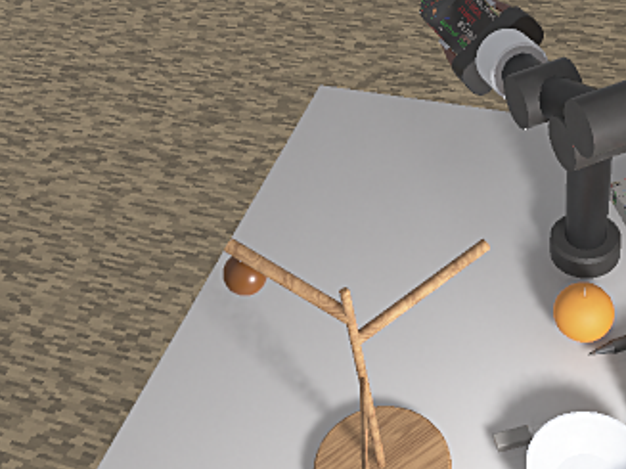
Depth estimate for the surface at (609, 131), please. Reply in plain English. Approximately 98.1cm.
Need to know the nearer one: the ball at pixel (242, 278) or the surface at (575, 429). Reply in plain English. It's the ball at pixel (242, 278).
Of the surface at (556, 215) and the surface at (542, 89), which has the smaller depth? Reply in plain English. The surface at (542, 89), I think.
